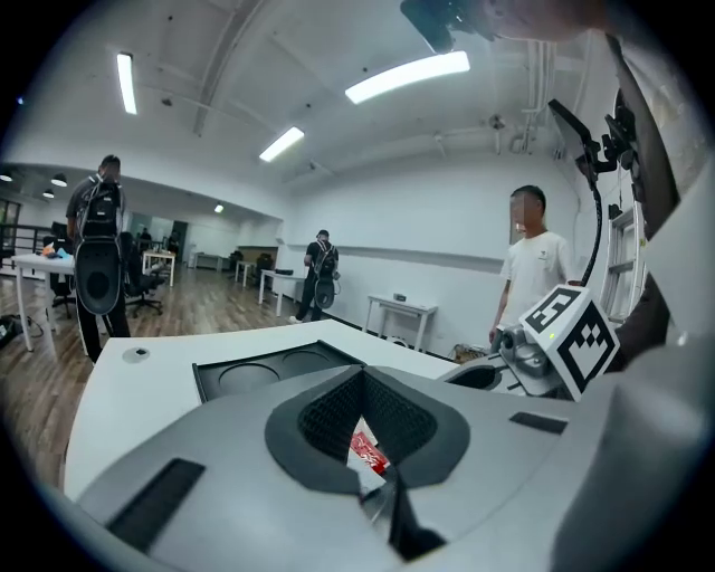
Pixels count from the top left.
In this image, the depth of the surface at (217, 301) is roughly 266.4 cm.
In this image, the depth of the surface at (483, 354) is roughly 158.1 cm.
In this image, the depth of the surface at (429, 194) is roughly 216.6 cm.
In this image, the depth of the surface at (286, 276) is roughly 289.7 cm.
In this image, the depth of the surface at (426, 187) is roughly 218.9 cm.
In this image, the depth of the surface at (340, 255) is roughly 315.5 cm.
